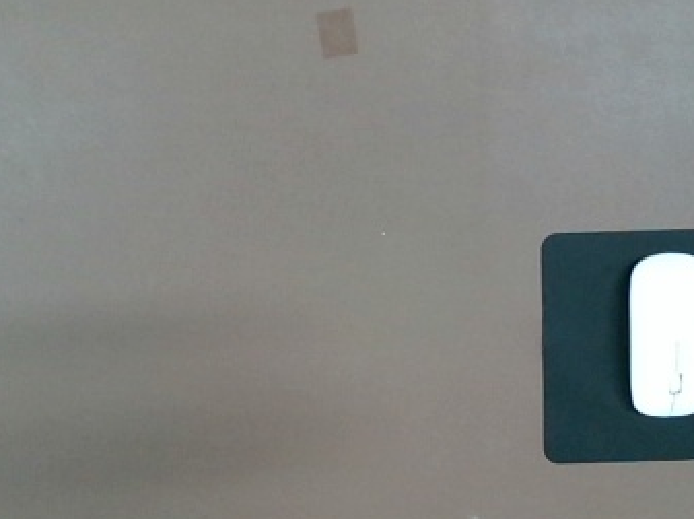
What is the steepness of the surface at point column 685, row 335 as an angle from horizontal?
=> About 2°
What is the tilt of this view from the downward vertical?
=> About 8°
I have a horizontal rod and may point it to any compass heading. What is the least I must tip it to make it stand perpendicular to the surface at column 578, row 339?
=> About 90°
